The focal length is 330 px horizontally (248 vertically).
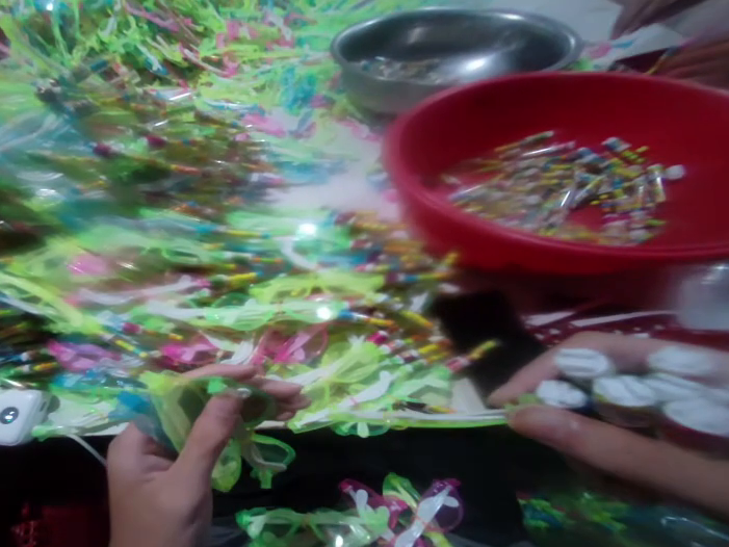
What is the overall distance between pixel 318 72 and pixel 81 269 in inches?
27.34

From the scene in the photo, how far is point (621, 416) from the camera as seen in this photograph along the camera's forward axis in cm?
13.1

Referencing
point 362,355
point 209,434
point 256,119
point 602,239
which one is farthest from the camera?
point 256,119

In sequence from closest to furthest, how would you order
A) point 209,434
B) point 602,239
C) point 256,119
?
point 209,434, point 602,239, point 256,119

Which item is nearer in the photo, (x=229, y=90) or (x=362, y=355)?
(x=362, y=355)

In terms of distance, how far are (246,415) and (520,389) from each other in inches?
5.10

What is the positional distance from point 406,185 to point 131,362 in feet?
1.163

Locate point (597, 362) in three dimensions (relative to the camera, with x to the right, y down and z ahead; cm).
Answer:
(6.9, 3.9, 13.4)

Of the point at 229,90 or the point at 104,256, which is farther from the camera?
the point at 229,90

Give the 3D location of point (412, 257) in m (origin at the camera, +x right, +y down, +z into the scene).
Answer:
(0.042, -0.020, 0.371)

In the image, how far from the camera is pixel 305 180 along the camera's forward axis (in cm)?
54.5

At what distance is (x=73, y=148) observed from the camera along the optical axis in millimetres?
229

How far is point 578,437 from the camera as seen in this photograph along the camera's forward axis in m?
0.132

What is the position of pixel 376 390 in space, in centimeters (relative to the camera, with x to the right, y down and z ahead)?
(1.1, 14.7, 32.3)

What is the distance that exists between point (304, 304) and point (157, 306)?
14.2 cm

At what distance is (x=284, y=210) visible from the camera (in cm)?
48.1

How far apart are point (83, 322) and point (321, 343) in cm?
22.8

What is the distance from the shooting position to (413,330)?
374 millimetres

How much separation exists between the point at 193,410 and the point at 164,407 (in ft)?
0.056

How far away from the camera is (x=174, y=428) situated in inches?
5.15

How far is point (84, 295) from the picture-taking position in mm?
237

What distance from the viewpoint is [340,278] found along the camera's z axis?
33.5 centimetres
